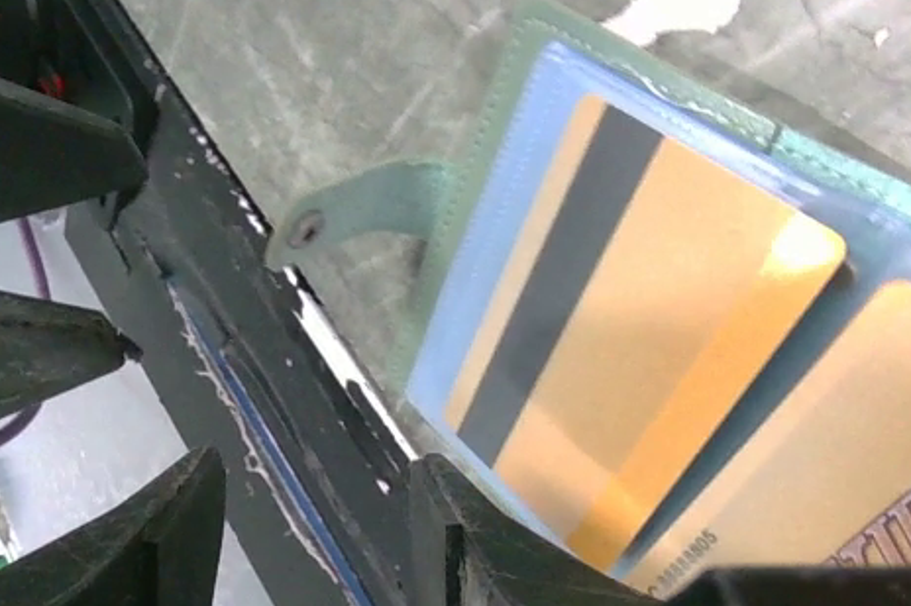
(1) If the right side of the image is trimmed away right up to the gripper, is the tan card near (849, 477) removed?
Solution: yes
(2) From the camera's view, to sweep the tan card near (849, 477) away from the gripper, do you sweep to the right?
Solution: yes
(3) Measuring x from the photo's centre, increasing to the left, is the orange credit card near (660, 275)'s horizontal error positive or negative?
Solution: negative
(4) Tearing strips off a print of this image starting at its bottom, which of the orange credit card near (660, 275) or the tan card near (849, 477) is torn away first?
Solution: the tan card
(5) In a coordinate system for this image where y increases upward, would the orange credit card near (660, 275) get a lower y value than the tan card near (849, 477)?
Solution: no
